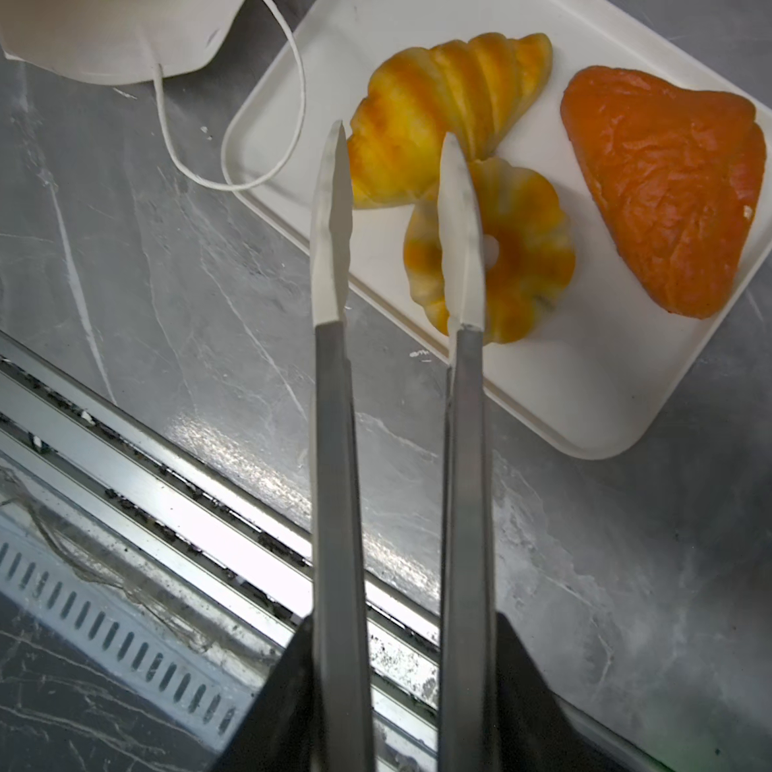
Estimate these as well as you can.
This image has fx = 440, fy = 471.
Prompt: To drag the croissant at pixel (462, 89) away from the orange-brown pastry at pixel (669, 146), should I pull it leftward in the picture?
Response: yes

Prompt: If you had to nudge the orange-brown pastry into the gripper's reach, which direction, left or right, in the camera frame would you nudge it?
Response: left

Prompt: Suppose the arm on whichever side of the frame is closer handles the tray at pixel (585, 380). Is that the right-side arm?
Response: yes

